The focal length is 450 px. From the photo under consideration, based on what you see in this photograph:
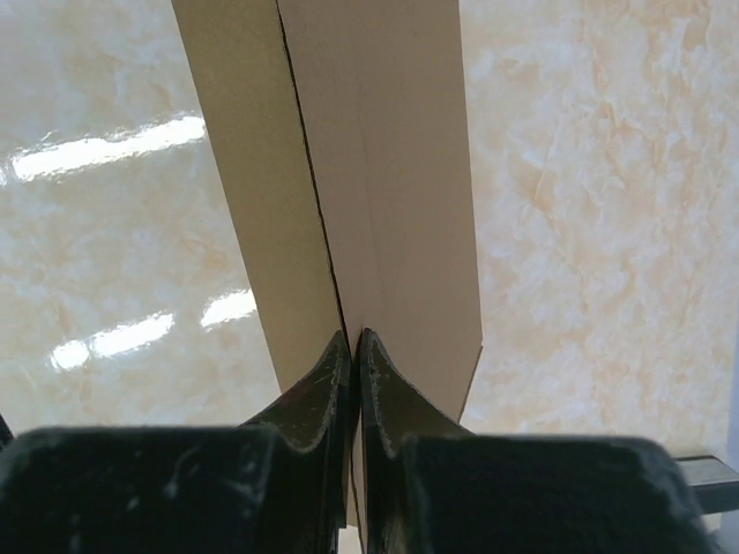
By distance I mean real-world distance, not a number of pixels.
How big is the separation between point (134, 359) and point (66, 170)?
141 mm

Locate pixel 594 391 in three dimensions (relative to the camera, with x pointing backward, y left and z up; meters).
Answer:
(-0.482, -0.241, -0.119)

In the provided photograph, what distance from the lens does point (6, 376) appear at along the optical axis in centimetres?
31.8

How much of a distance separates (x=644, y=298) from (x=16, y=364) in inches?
21.91

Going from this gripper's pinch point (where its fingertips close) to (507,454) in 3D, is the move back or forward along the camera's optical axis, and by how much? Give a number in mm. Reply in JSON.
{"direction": "back", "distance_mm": 116}

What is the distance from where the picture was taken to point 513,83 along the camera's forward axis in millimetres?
359

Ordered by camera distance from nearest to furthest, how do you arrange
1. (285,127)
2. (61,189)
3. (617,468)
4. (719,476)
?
1. (617,468)
2. (285,127)
3. (61,189)
4. (719,476)

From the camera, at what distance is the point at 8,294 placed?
11.97 inches

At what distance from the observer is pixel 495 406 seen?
17.72 inches

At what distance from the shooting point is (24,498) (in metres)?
0.030

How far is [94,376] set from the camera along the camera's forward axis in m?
0.335

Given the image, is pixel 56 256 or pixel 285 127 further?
pixel 56 256

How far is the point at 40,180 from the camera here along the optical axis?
290 millimetres

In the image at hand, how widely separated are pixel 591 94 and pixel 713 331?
32.0 centimetres

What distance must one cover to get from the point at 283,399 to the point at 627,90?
42.9cm

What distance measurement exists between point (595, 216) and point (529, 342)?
0.436 feet

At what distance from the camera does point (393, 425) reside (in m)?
0.077

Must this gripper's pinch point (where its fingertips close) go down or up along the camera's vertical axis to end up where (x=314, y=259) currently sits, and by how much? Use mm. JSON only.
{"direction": "up", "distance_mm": 28}

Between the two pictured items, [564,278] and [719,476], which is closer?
[564,278]

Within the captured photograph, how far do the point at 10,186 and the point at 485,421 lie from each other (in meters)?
0.434

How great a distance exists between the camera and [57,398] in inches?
13.08

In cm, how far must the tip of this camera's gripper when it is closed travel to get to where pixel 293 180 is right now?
5.8

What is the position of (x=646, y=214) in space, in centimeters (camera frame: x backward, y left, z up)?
(-43.3, -26.7, 6.4)

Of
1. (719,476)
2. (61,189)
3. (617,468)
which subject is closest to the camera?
(617,468)

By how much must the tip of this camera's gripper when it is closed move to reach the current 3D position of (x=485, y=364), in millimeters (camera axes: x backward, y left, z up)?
(-282, -114, -59)

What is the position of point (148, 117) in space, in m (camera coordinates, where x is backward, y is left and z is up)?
(-0.297, 0.146, 0.108)
